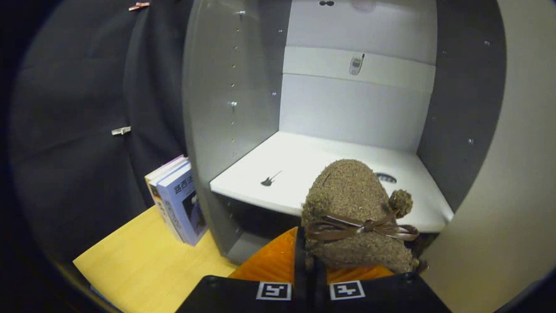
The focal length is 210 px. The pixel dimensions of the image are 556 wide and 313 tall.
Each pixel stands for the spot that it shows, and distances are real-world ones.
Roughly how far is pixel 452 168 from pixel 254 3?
429 millimetres

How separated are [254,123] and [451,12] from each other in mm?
448

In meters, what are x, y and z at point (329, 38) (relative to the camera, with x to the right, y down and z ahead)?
(0.100, -0.289, 0.365)

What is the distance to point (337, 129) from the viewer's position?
453mm

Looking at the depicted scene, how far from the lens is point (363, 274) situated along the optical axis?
3.13 inches

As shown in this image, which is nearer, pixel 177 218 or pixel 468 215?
pixel 468 215

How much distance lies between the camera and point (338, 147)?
1.376 feet

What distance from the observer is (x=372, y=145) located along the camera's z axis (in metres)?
0.43

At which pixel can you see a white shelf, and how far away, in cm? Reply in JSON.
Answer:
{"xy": [306, 171], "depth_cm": 32.0}

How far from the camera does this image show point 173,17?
588 mm

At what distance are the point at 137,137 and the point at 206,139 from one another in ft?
2.62

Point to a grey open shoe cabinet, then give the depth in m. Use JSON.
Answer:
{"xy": [230, 64], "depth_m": 0.261}

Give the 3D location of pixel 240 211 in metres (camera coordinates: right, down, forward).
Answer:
(-0.077, 0.126, 0.397)

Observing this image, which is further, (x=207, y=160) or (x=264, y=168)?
(x=264, y=168)

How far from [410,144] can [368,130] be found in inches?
4.19

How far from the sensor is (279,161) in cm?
35.0

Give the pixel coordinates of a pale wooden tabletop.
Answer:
(148, 272)

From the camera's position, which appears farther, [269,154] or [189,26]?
[269,154]

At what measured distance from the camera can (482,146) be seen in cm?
14.9

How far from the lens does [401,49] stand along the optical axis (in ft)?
1.03
